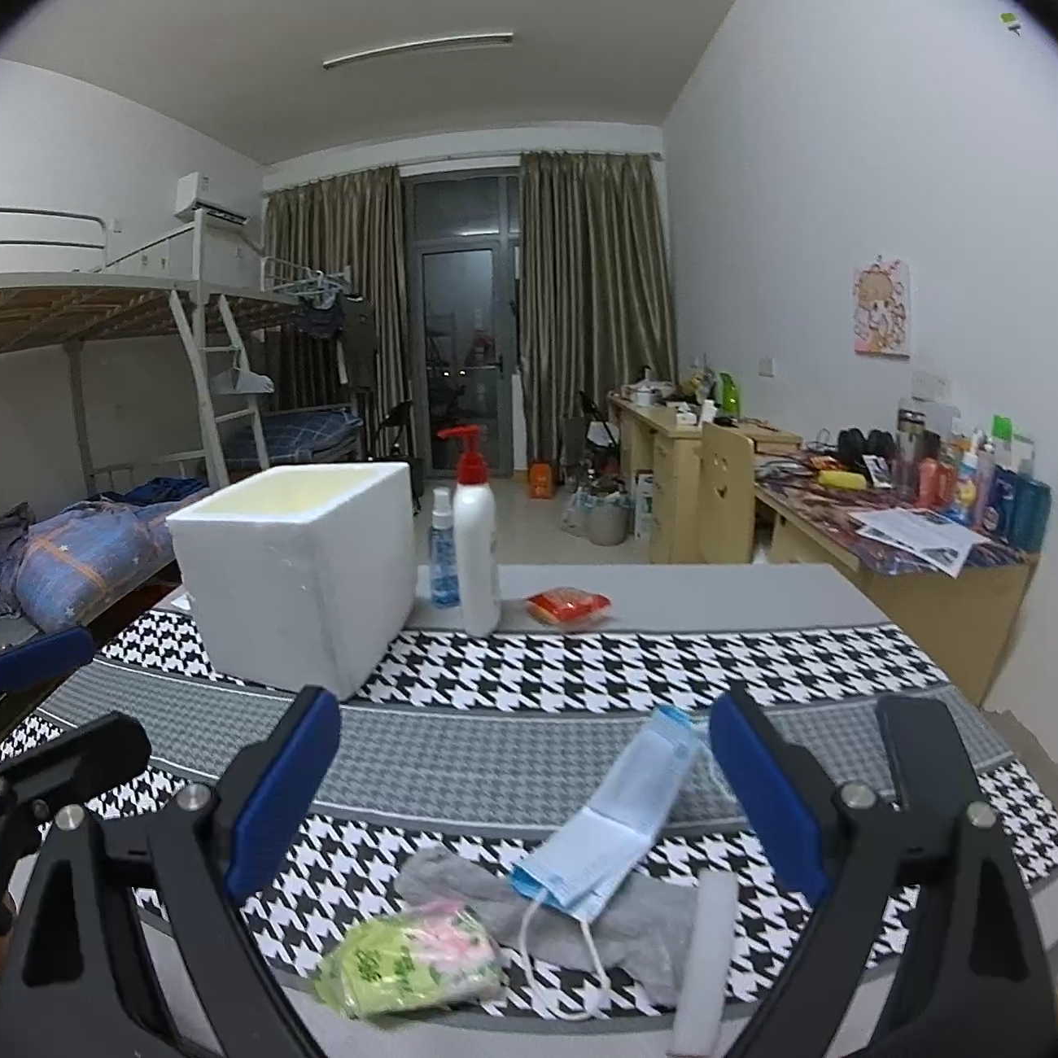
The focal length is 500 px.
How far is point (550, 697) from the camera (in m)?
0.392
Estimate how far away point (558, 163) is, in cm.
300.9
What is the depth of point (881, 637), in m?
0.433
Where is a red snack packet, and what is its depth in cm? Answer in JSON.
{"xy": [561, 604], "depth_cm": 49.5}
